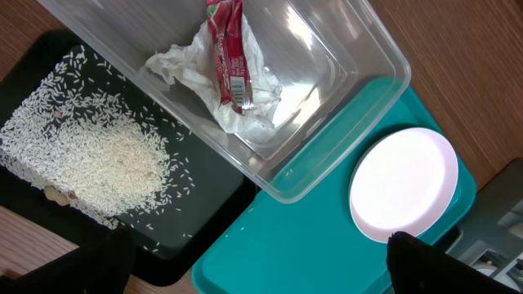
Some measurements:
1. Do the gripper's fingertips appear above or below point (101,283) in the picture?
The gripper's fingertips appear above point (101,283) in the picture.
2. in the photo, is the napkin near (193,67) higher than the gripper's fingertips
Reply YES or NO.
YES.
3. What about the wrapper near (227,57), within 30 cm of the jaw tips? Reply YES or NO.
YES
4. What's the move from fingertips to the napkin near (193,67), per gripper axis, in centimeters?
From the current fingertip position, the napkin near (193,67) is reached by moving 7.0 cm left, 2.8 cm up and 20.3 cm forward.
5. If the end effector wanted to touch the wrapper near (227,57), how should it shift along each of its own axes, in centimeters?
The TCP reaches the wrapper near (227,57) after a tool-frame translation of 3.5 cm left, 3.6 cm up and 21.0 cm forward.
